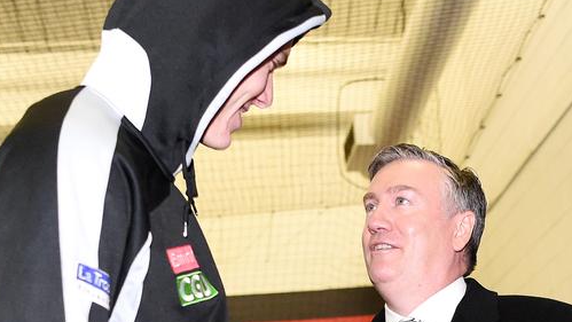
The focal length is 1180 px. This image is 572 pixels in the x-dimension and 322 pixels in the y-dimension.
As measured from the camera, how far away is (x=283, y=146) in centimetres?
842

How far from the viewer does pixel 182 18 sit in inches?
53.7

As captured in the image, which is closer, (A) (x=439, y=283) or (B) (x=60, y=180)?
(B) (x=60, y=180)

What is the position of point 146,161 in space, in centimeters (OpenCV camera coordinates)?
(-15, 0, 131)

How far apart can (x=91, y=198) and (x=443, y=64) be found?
5499 mm

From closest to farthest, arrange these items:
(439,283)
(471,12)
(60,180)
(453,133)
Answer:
(60,180), (439,283), (471,12), (453,133)

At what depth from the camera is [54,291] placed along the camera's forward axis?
1.15 metres

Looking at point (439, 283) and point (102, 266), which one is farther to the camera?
point (439, 283)

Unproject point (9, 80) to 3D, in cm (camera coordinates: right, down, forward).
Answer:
(-177, -51, 759)

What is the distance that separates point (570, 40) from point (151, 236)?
190 inches

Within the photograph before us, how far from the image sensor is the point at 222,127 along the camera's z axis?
146 centimetres

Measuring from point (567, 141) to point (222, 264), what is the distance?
3.32 meters

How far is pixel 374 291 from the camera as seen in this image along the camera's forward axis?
266 inches

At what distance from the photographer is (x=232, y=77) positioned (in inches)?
54.9

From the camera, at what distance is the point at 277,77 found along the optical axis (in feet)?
25.8

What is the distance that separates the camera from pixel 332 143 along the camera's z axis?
8.42m

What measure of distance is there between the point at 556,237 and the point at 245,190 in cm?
274

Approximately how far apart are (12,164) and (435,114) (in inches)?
260

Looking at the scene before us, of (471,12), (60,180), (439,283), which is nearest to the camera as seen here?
(60,180)

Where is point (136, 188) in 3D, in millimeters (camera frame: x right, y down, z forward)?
(-159, 29, 1262)

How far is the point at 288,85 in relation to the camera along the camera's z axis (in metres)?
7.92

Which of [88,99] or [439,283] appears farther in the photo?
[439,283]

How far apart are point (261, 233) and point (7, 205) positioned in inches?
295
